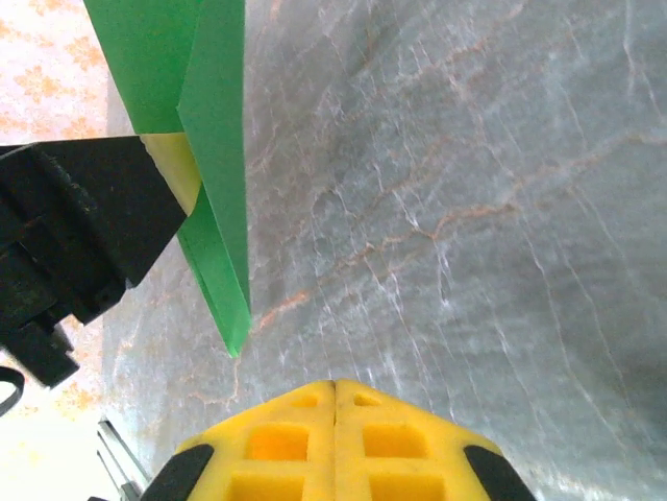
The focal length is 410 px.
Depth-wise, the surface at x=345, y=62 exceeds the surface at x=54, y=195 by 4.6 cm.
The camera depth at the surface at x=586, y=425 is 10.2 cm.
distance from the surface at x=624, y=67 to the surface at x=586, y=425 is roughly 8.9 cm
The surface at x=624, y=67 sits 9.8 cm from the camera.
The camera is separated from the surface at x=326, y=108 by 19.3 cm.
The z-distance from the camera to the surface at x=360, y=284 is 17.0 cm.
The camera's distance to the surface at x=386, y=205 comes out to 16.0 cm.
